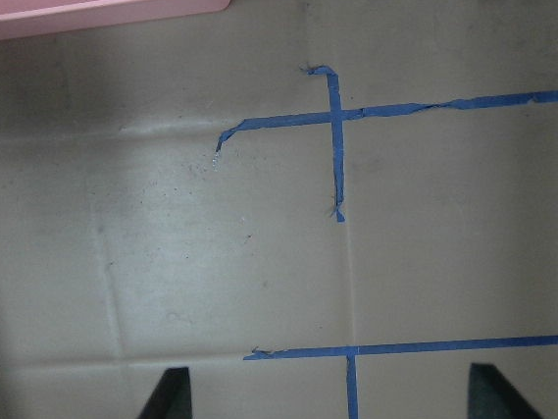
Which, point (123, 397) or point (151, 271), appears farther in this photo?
point (123, 397)

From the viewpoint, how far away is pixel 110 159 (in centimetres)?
45.4

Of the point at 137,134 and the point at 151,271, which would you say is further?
the point at 151,271

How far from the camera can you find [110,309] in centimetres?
49.1

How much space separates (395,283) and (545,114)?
211 mm

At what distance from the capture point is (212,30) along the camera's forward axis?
1.376 feet

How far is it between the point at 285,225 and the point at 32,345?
0.313 m

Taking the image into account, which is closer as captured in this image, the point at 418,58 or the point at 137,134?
the point at 418,58

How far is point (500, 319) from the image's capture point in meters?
0.456

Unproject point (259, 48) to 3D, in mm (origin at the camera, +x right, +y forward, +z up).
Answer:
(-18, 419, 147)

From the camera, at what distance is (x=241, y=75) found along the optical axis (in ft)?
1.397

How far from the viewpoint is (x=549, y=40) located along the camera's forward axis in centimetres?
39.7

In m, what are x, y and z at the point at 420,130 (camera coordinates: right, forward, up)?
(0.132, 0.423, 0.073)

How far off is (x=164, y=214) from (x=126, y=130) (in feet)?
0.293

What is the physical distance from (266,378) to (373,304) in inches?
5.59

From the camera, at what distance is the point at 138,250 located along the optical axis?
1.552 feet

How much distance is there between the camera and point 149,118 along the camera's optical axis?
1.451 feet

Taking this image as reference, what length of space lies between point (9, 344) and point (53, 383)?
64 mm

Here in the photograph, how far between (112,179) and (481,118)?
0.360m

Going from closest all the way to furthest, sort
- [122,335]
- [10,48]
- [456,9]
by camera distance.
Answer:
[456,9] < [10,48] < [122,335]

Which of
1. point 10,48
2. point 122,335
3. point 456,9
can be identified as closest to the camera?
point 456,9

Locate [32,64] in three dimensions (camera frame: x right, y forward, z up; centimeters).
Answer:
(-23.4, 44.0, 13.8)

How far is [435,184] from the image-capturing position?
1.421 feet
